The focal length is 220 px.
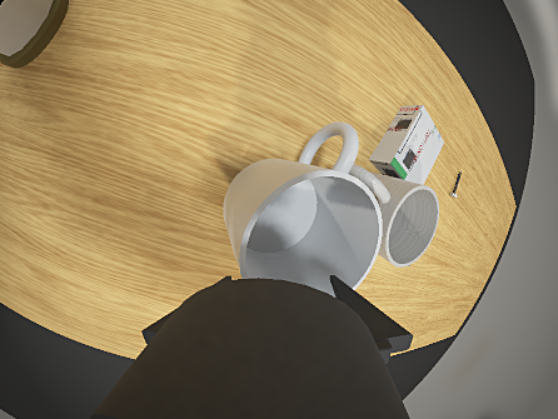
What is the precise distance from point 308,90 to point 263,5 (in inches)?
3.79

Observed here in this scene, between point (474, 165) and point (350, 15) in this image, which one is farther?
point (474, 165)

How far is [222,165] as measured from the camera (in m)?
0.179

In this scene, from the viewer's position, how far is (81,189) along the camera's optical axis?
0.464 feet

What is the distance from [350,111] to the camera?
201mm

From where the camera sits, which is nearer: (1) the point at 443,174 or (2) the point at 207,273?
(2) the point at 207,273

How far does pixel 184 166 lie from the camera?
0.555 feet

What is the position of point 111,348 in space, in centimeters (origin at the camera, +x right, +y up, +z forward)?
(-20.7, -16.4, 18.3)

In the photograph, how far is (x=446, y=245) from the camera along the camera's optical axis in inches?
13.02

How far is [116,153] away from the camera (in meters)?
0.146

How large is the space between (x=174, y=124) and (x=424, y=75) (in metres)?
0.301

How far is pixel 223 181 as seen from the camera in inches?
7.20

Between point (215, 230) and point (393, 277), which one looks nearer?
point (215, 230)

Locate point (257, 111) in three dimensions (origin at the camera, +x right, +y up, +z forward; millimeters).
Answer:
(-19, 81, 175)

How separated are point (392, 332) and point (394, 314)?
33.3 centimetres

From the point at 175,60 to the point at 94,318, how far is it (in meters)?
0.267

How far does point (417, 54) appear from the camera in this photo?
0.205 meters
